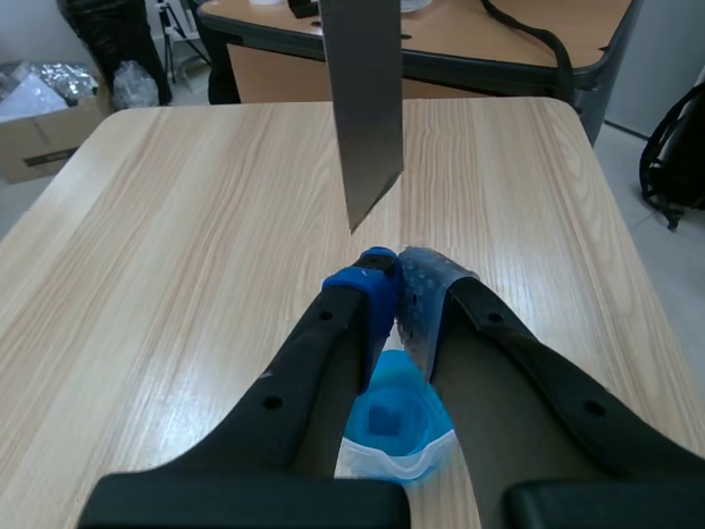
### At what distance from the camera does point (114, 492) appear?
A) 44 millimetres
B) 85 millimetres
A

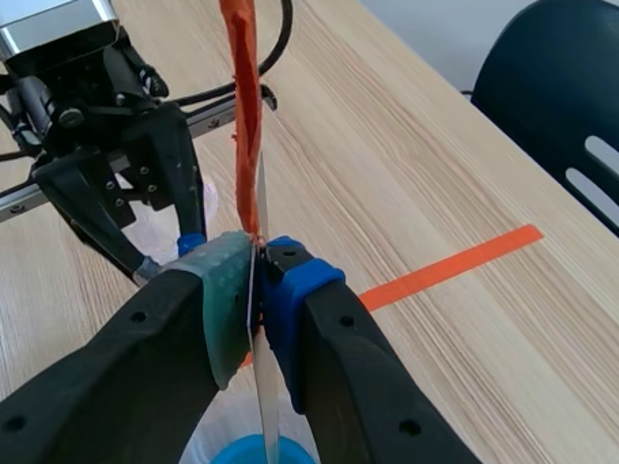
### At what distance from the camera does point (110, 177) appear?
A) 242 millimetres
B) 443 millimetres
A

